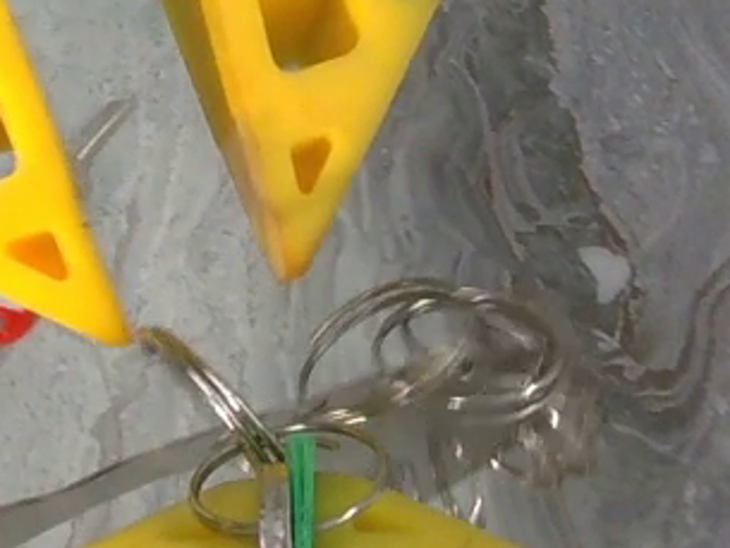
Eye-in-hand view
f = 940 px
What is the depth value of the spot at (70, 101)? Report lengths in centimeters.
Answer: Roughly 31.9 cm.
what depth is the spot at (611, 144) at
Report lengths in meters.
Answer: About 0.368 m.
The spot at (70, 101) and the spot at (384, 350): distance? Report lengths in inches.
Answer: About 5.5 in.
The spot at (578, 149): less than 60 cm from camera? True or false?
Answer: True
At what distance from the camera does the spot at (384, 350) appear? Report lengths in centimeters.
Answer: I'd estimate 31.0 cm.
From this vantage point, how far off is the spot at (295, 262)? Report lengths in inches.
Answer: 4.2 in or so.
